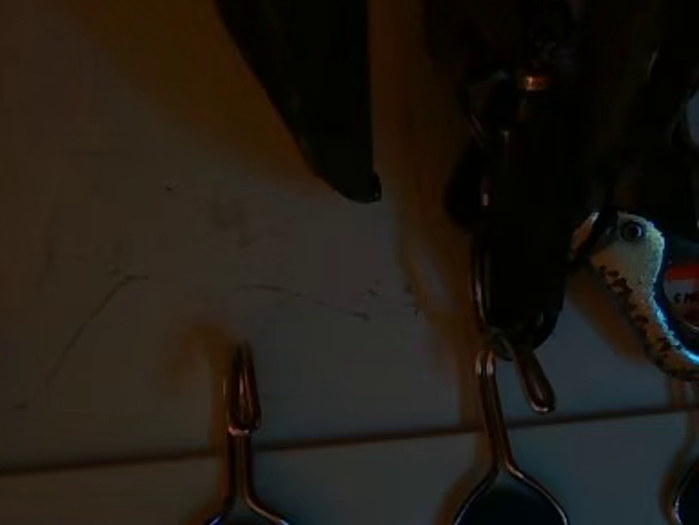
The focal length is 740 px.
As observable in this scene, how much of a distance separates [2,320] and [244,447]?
0.039 metres

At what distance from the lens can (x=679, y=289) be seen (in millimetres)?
114

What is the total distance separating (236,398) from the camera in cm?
11.2

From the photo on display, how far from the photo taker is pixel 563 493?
0.405 ft

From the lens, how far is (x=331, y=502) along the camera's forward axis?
114 mm

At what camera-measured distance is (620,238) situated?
10.7 centimetres

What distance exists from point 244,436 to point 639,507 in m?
0.071

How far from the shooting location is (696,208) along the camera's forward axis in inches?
4.36

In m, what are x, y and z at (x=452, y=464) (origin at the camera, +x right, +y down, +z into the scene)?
(0.017, 0.033, 0.119)

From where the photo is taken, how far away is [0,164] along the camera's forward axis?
0.110 m

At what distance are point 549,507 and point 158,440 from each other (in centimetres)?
6.4

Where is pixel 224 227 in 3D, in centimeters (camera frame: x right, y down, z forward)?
(-1.9, -0.5, 11.6)

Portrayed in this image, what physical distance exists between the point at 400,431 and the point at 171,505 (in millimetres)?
36

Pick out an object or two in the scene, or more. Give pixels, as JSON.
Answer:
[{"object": "key ring", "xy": [521, 226]}, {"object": "silver carabiner", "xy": [685, 300]}]

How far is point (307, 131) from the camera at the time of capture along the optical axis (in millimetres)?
95
